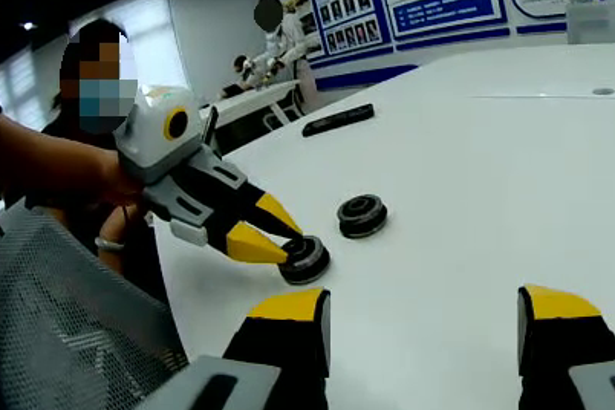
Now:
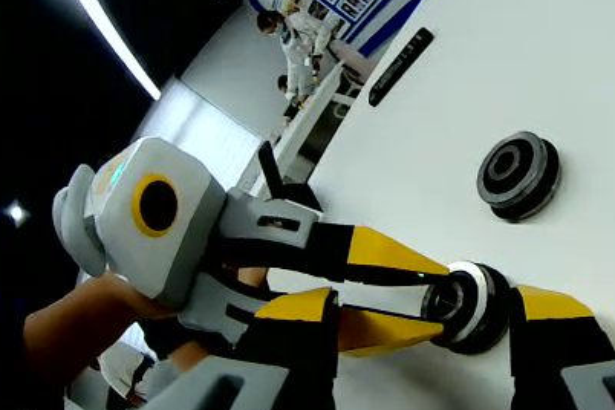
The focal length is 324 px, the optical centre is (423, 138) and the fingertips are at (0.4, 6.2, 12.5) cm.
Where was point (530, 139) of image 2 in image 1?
[377, 201]
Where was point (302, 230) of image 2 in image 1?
[237, 181]
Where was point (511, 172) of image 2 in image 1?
[358, 209]
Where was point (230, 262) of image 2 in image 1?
[183, 179]
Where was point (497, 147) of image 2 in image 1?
[361, 196]
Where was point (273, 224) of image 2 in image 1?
[221, 172]
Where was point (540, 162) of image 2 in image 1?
[374, 212]
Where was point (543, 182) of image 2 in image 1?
[370, 222]
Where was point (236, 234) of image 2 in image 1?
[197, 167]
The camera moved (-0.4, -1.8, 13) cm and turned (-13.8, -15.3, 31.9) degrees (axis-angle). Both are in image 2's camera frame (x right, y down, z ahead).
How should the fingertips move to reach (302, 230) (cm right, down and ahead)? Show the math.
Match in image 1: (237, 181)
Lens distortion: too large to triangulate
Depth ≈ 14.6 cm
Right of the camera ≈ -5.9 cm
Down from the camera ≈ 4.5 cm
From the fingertips = (right, down, depth) − fingertips = (-5.9, 4.5, 14.6) − (0.4, 6.2, 12.5) = (-6.3, -1.7, 2.1) cm
Would closing now pinch that exact spot? no
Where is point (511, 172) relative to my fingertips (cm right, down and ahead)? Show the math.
Match in image 1: (358, 209)
Lens distortion: too large to triangulate
Depth ≈ 14.8 cm
Right of the camera = (x − centre x) × depth ÷ focal length = (511 − 423) × 14.8 ÷ 324 = 4.0 cm
Down from the camera = (y − centre y) × depth ÷ focal length = (172 − 138) × 14.8 ÷ 324 = 1.6 cm
From the fingertips = (right, down, depth) − fingertips = (4.0, 1.6, 14.8) − (0.4, 6.2, 12.5) = (3.6, -4.6, 2.3) cm
Would closing now pinch that exact spot? no
